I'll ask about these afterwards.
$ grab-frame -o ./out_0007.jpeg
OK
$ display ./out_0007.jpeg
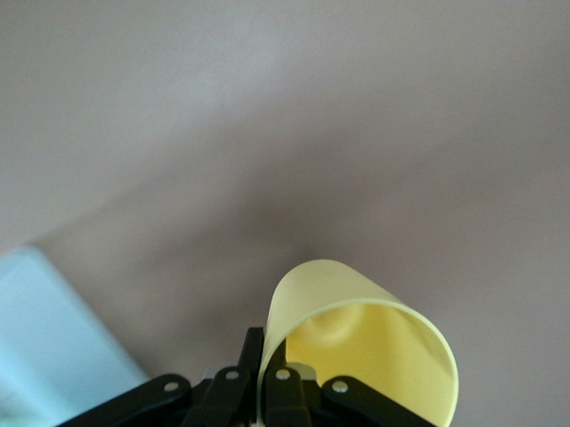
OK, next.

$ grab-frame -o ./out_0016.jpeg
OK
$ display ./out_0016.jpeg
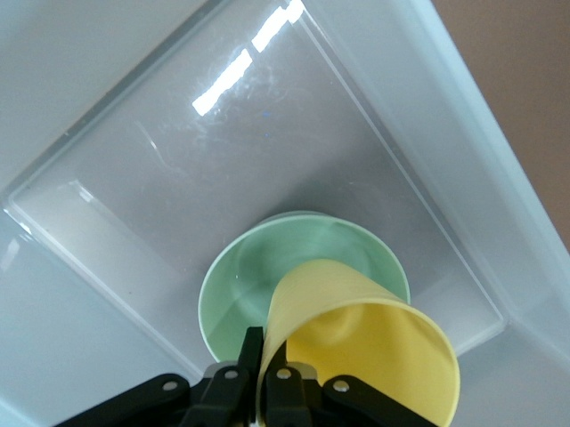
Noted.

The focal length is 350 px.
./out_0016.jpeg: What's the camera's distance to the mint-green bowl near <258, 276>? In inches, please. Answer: 8.7 inches
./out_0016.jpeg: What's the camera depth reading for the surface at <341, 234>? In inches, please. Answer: 8.7 inches
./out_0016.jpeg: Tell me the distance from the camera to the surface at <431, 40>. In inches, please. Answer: 7.6 inches
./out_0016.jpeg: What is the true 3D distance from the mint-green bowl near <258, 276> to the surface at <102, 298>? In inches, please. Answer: 4.4 inches
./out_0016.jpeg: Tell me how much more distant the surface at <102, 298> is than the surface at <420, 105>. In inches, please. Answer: 1.3 inches
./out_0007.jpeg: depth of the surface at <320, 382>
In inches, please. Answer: 7.7 inches
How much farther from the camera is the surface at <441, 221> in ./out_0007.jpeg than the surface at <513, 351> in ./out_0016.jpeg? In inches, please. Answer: 2.8 inches
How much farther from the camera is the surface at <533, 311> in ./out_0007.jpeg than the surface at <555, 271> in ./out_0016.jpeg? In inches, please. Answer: 5.1 inches
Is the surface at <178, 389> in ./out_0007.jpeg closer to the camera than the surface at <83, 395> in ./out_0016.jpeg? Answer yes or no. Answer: yes
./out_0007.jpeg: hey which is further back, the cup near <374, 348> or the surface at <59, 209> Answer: the surface at <59, 209>
